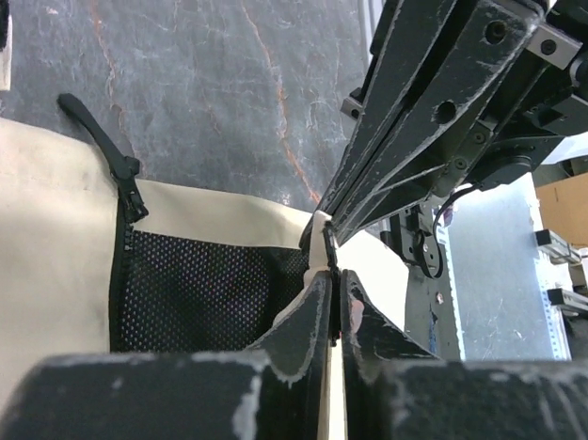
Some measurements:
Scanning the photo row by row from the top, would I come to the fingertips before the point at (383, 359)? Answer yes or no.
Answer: Yes.
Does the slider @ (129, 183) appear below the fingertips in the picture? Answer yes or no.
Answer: No.
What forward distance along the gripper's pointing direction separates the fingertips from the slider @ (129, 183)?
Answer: 0.059 metres in the pointing direction.
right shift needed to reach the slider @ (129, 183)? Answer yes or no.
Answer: no
